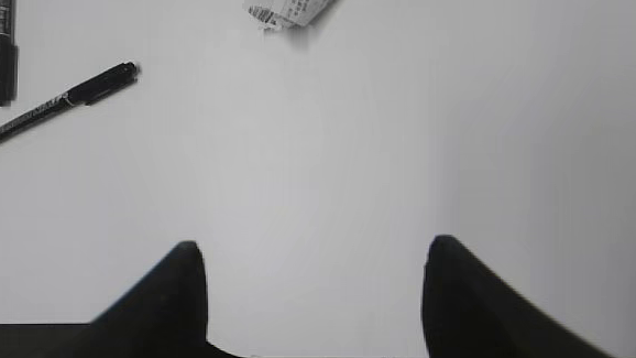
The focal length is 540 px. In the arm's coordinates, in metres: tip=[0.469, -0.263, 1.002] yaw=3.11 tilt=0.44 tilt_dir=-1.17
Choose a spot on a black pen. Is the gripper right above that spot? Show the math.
Black pen: at (114, 78)
Going straight down, the gripper lands at: (376, 198)
Offset right in the image: about -0.170 m
Offset up in the image: about 0.077 m
Image right, in the arm's axes = (cos(yaw), sin(yaw)) = (cos(3.11), sin(3.11)) = (-1.000, 0.032)
Image up, in the arm's axes = (-sin(yaw), cos(yaw)) = (-0.032, -1.000)
Move = offset right * image right + offset up * image up = -0.170 * (-1.000, 0.032) + 0.077 * (-0.032, -1.000) = (0.168, -0.082) m
Target = tip + move = (0.469, -0.263) + (0.168, -0.082) = (0.637, -0.345) m
Length of the move = sqrt(0.168^2 + (-0.082)^2) = 0.187 m
Lined up (within 0.02 m)? 0.187 >= 0.02, so no
